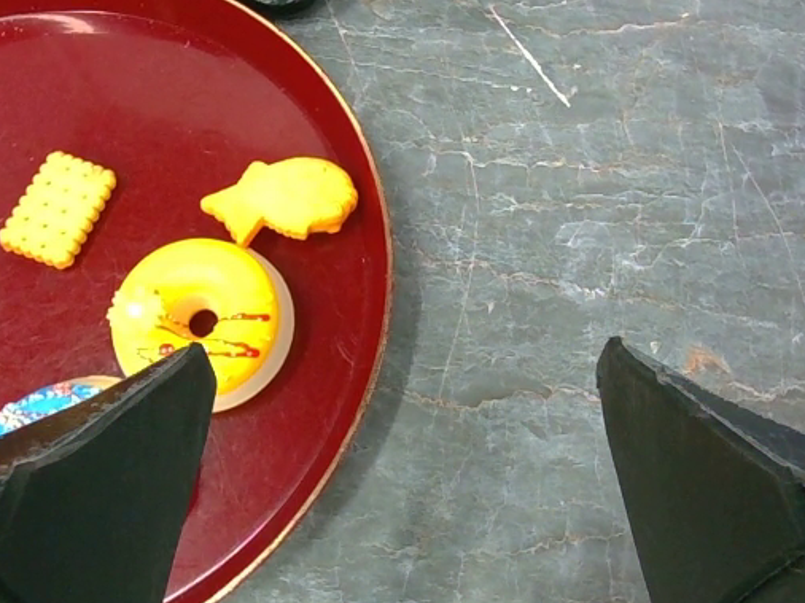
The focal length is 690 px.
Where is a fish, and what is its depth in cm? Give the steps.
Pixel: (290, 196)
Opposite edges: (204, 210), (356, 190)
Size in the image = √((356 - 204)² + (210 - 190)²) = 153 px
Physical size ≈ 6.3 cm
Depth = focal length × physical size / size in the image = 690 × 6.3 / 153 = 28.4 cm
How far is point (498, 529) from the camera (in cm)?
26.8
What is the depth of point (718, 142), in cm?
33.0
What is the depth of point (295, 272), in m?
0.293
